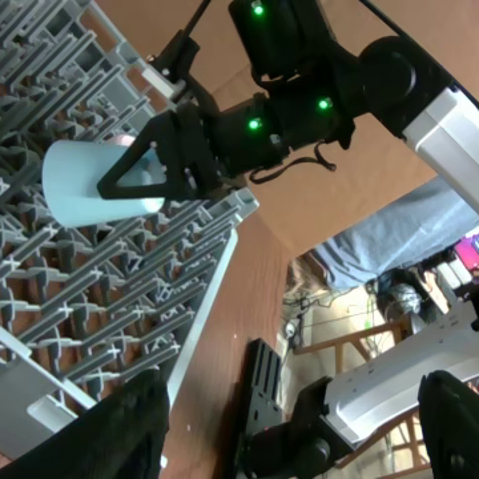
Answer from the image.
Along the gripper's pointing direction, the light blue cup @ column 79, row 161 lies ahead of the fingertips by 0.27 m.
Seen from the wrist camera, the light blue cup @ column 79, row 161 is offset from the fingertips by 0.18 m to the left.
